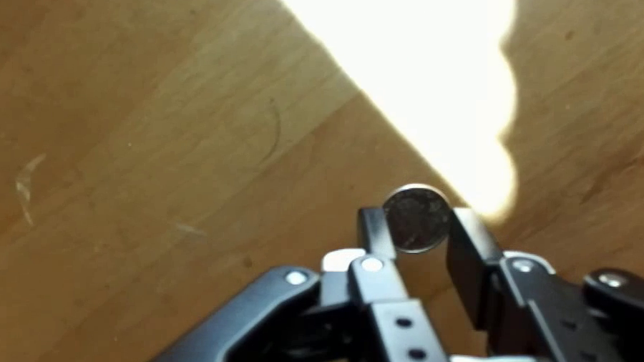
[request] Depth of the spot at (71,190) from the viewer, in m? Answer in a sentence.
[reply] Seen from the camera, the spot at (71,190) lies at a depth of 0.206m.
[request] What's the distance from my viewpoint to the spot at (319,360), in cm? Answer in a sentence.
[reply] The estimated depth of the spot at (319,360) from the camera is 12.2cm.
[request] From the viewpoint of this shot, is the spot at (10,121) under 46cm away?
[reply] Yes.
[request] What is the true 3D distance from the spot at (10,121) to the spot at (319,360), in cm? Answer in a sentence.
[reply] A straight line from the spot at (10,121) to the spot at (319,360) would be 15.3cm long.
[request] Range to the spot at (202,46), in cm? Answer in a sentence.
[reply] The spot at (202,46) appears at a camera distance of 18.1cm.
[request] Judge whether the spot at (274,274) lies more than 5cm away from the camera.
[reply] Yes.
